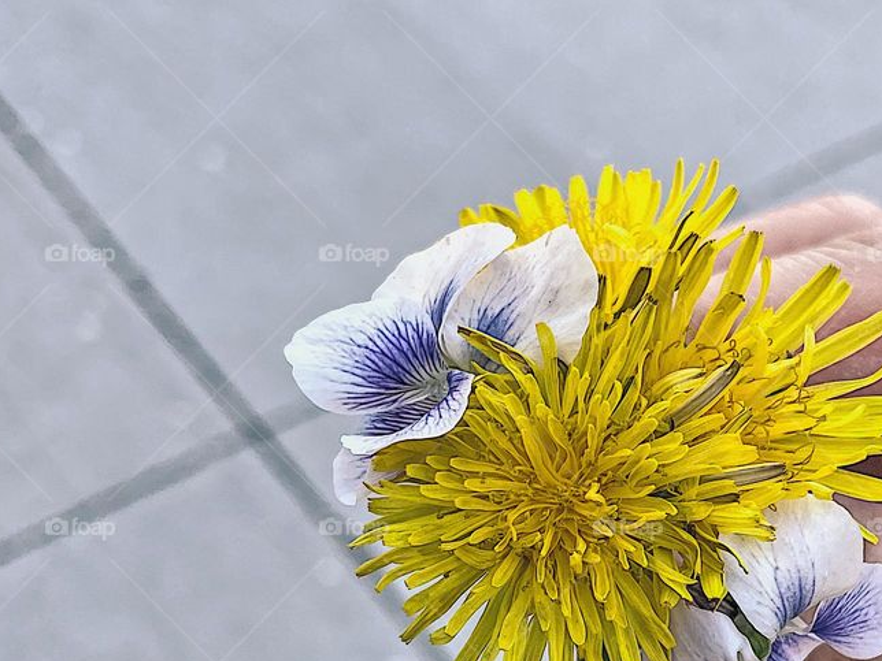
[INFO] the white petal at [367, 357] range from camera: 217 mm.
[INFO] sensor-to-pixel [764, 457] distance: 219 mm.
[INFO] distance from the white petal at [367, 357] to the small bouquet held in hand at [615, 465]: 28 mm.
[INFO] distance camera to the small bouquet held in hand at [615, 465]: 215 mm.
[INFO] range to pixel [580, 341]: 214 mm.
[INFO] pixel [492, 569] observed depth: 221 mm.
[INFO] pixel [670, 294] ↔ pixel [580, 341] distance: 11 mm.
[INFO] pixel [670, 294] distance from lens: 217 mm.
